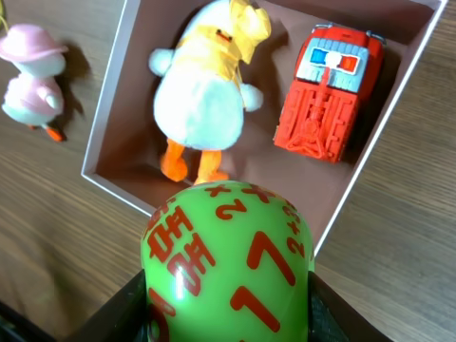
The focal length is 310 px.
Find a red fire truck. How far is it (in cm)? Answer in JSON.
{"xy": [338, 65], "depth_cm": 19.3}
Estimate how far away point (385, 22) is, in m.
0.209
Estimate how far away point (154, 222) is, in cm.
9.1
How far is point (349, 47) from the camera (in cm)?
19.2
